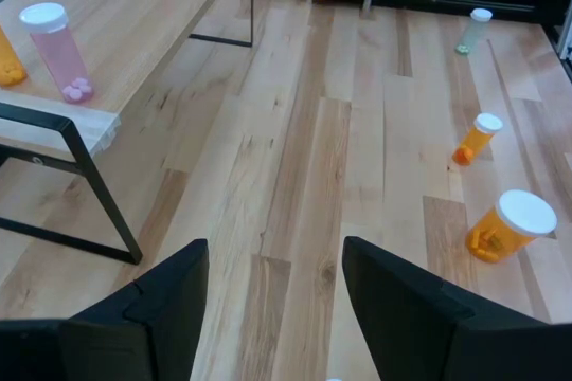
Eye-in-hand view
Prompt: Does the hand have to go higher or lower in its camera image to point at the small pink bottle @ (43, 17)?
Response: up

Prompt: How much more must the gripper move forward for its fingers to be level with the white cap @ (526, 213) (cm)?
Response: 17.7

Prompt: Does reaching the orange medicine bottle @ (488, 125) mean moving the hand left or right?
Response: right

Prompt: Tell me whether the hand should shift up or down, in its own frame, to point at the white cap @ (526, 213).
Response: down

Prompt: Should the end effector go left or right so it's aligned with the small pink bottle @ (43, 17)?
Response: left

